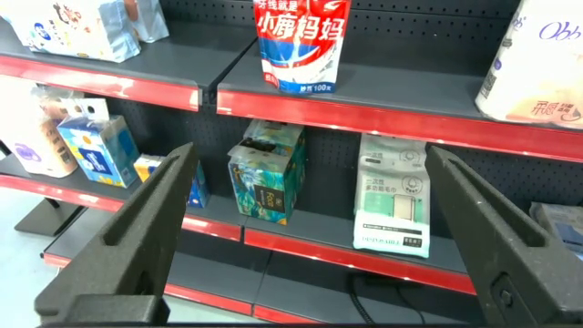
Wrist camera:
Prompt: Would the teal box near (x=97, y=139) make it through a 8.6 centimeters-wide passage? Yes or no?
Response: no

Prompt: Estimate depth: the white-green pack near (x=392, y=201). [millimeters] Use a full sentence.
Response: The white-green pack near (x=392, y=201) has a depth from the camera of 695 millimeters.

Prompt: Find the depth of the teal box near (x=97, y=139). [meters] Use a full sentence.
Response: In camera coordinates, the teal box near (x=97, y=139) has a depth of 0.695 meters.

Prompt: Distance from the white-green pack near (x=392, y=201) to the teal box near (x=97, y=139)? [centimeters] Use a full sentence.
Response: The distance from the teal box near (x=97, y=139) to the white-green pack near (x=392, y=201) is 70.0 centimeters.

